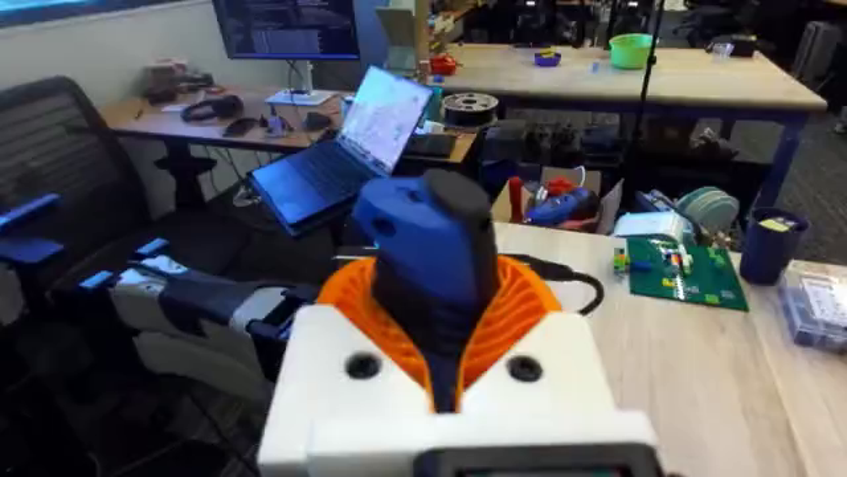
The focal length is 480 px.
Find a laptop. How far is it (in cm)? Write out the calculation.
Location: (312, 180)
Endpoints: (275, 213), (420, 85)
Size in pixels = √((420 − 275)² + (213 − 85)²) = 193 px
Actual size ≈ 42.1 cm
Depth = focal length × actual size ÷ size in pixels = 480 × 42.1 ÷ 193 = 104.7 cm
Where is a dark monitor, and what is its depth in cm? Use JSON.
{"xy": [271, 28], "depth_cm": 183.6}
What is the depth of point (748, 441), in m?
0.507
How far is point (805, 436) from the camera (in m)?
0.509
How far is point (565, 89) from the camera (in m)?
1.935
